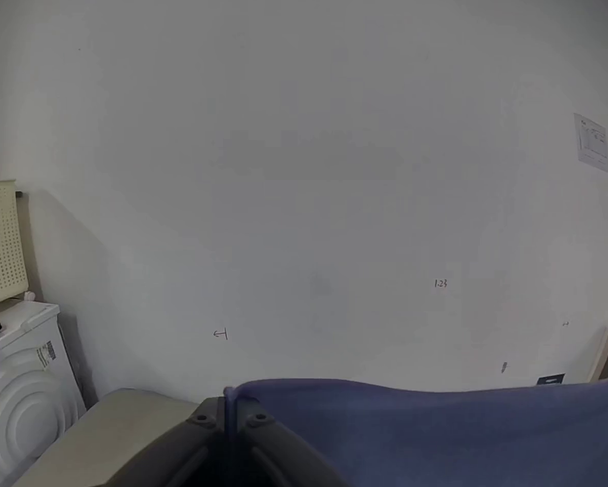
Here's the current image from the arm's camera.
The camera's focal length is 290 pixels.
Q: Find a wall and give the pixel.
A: (271, 125)
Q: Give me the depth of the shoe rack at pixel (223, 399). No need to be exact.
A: I don't see the shoe rack anywhere in the frame.
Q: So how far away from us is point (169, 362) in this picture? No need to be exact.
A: I'd say 34 inches.
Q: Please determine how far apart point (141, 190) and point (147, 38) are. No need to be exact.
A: The distance is about 20 inches.
